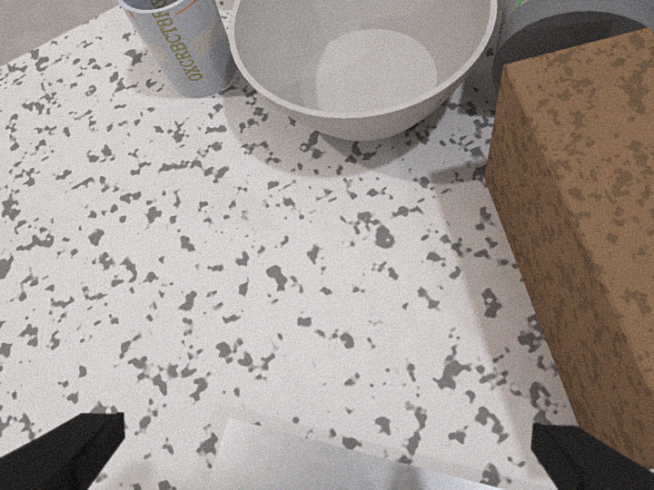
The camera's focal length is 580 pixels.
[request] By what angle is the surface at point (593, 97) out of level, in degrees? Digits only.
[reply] 0
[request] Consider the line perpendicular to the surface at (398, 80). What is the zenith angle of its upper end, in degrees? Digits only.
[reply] 0
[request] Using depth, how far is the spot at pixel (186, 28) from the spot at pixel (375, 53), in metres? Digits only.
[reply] 0.10
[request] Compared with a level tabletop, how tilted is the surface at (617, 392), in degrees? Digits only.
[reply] 90
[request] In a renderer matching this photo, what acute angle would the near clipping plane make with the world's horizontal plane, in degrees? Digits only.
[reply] 27
